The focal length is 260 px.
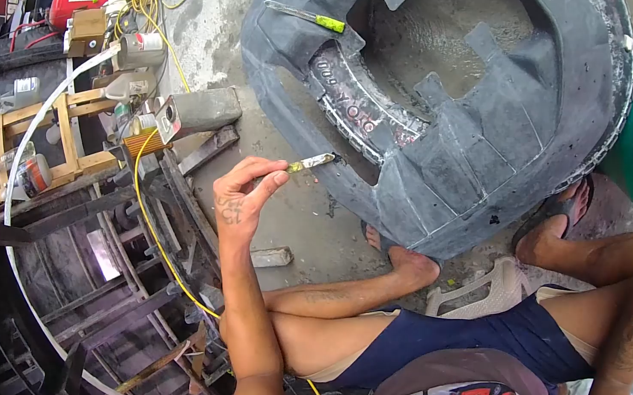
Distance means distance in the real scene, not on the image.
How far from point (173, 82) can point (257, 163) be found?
943 mm

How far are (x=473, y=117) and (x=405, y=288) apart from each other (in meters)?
0.40

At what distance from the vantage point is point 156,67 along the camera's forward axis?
99.5 cm

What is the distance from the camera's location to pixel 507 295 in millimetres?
422

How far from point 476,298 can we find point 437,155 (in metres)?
0.55

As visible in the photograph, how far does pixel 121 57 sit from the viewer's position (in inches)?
31.49

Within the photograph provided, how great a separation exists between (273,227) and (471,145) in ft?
2.36

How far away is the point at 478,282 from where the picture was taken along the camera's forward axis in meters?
0.54

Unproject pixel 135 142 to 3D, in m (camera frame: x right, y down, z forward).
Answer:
(-0.759, -0.212, 0.889)

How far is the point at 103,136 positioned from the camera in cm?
146.6

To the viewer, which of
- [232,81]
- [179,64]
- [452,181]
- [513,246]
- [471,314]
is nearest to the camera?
[452,181]

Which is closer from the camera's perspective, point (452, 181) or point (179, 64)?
point (452, 181)

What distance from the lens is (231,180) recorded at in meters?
0.32

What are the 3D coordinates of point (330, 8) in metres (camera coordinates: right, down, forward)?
(0.019, -0.265, 0.299)

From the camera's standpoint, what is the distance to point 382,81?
0.51 metres

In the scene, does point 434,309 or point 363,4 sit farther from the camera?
point 434,309

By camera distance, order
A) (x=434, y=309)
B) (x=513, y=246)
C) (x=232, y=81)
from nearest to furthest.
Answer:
(x=513, y=246), (x=434, y=309), (x=232, y=81)

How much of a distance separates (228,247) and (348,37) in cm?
34.1

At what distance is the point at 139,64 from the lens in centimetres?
87.7

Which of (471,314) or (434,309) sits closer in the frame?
(471,314)

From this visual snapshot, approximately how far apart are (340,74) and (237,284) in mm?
345

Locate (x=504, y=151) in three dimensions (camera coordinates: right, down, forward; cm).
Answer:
(22.4, -4.9, 25.1)

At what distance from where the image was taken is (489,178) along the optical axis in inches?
10.87
